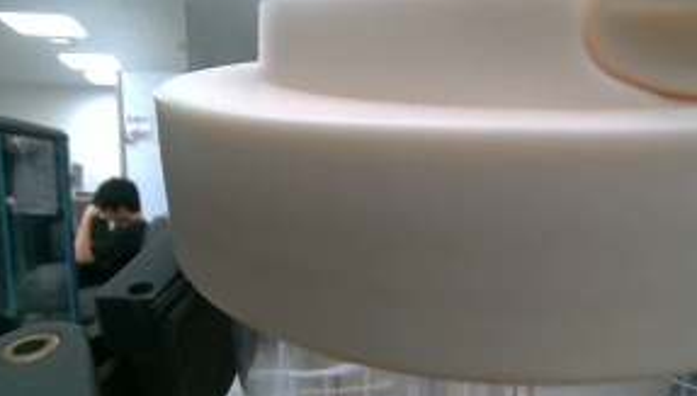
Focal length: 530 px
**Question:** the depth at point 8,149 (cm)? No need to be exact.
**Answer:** 136 centimetres

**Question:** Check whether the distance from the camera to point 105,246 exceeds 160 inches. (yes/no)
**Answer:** no

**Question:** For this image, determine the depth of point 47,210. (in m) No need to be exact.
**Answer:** 1.61 metres

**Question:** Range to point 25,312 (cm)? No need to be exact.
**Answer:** 140 centimetres

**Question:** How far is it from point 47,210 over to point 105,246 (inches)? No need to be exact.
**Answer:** 61 inches

